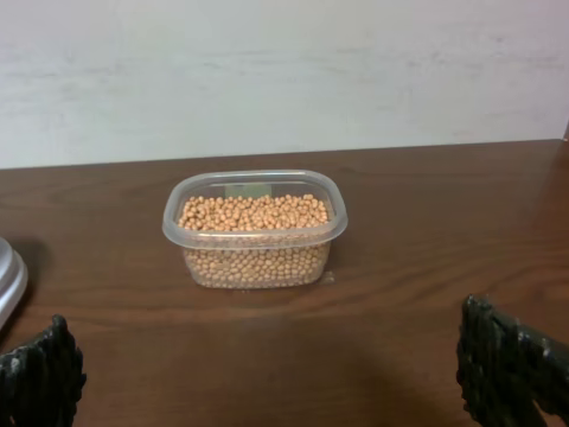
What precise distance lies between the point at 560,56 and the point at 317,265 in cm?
54.6

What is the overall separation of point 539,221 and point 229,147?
0.425 m

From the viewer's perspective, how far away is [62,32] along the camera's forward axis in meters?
0.498

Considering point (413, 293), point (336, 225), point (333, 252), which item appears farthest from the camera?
point (333, 252)

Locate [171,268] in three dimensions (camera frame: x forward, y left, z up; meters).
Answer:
(0.381, 0.114, -0.056)

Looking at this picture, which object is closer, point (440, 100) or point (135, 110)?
point (135, 110)

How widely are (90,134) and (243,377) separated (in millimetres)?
466

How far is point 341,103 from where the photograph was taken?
23.52 inches

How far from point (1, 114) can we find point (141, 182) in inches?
9.37

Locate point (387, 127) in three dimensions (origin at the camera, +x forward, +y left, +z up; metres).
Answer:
(0.627, -0.163, 0.138)

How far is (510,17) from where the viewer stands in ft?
1.863

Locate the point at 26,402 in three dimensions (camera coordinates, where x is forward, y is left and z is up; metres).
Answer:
(0.070, 0.049, -0.036)

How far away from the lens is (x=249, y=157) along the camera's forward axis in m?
0.617

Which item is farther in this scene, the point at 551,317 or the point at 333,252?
the point at 333,252

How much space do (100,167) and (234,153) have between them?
21.2cm

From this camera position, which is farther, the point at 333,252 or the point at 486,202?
the point at 486,202

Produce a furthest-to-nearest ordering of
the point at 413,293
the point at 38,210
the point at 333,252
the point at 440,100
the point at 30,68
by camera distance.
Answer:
the point at 440,100, the point at 30,68, the point at 38,210, the point at 333,252, the point at 413,293

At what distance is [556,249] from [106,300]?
17.71 inches

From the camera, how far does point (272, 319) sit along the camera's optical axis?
326mm

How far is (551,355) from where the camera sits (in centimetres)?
7.1

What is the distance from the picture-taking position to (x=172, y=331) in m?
0.313

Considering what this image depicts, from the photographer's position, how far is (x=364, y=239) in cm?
42.6

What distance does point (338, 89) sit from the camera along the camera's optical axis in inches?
23.08
